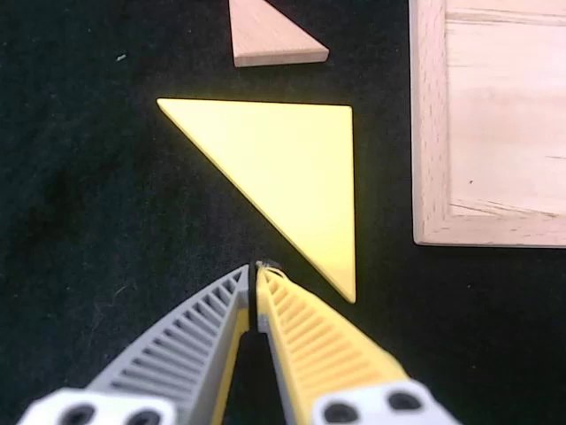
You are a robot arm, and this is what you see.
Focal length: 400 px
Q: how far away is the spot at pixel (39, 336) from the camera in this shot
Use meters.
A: The camera is 0.136 m from the spot at pixel (39, 336).
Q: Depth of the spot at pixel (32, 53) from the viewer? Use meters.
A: Roughly 0.147 m.
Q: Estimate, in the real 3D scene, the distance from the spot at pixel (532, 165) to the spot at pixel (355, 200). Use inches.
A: 2.5 in or so.
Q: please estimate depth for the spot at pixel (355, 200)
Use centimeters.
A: Somewhere near 14.2 cm.
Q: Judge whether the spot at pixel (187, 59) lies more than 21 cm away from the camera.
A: no
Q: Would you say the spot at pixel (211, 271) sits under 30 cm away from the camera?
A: yes
